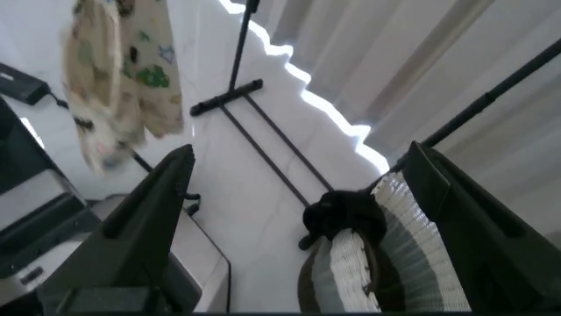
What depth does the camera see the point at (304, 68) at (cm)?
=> 154.5 centimetres
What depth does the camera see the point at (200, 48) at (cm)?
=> 144.6 centimetres
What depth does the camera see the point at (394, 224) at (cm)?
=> 89.0 centimetres
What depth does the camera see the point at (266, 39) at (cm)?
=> 159.0 centimetres
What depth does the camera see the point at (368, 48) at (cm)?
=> 122.0 centimetres
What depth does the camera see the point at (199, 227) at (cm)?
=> 75.3 centimetres
